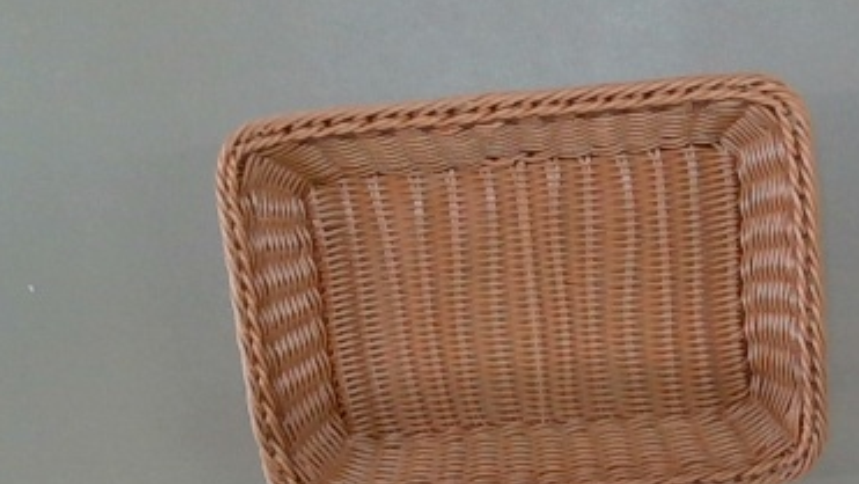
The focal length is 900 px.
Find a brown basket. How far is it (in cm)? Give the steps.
Location: (547, 297)
Endpoints: (239, 324), (818, 274)
Size in the image = √((818 − 239)² + (324 − 274)²) = 581 px
Actual size ≈ 34.0 cm
Depth = focal length × actual size / size in the image = 900 × 34.0 / 581 = 52.7 cm
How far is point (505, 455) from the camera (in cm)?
57.6
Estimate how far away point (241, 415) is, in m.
0.598
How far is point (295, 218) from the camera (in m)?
0.564
